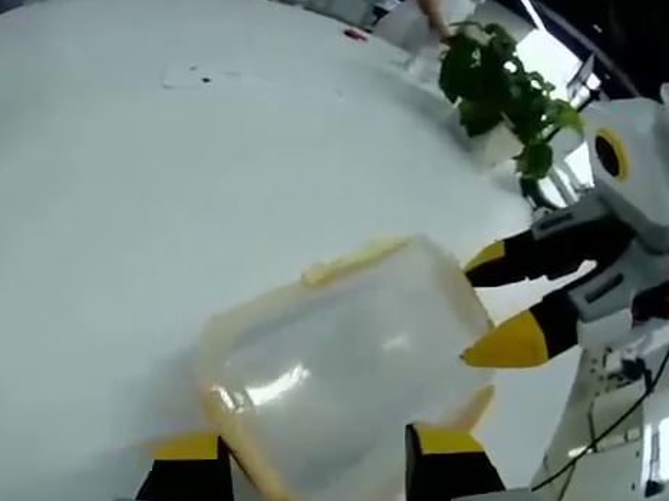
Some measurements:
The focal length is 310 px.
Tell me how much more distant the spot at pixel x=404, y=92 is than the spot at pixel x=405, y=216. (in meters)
0.277
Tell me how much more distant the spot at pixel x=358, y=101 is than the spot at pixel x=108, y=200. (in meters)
0.276
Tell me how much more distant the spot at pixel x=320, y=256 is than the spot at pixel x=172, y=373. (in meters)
0.099
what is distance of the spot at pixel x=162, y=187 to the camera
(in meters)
0.199
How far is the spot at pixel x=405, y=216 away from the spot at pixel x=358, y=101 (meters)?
0.234
